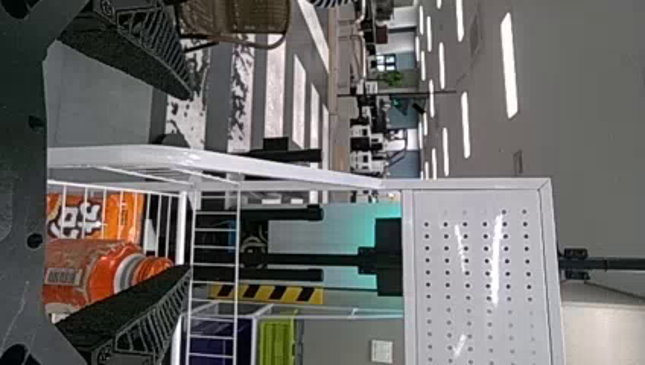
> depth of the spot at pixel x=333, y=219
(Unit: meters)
2.029
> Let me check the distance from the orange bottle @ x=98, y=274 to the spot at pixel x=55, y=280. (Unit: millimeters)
36
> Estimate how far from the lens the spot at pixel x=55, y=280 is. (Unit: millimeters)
262
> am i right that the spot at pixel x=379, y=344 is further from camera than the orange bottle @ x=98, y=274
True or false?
True.
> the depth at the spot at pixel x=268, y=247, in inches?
84.0
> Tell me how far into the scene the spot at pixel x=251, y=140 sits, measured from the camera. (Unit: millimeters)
3005
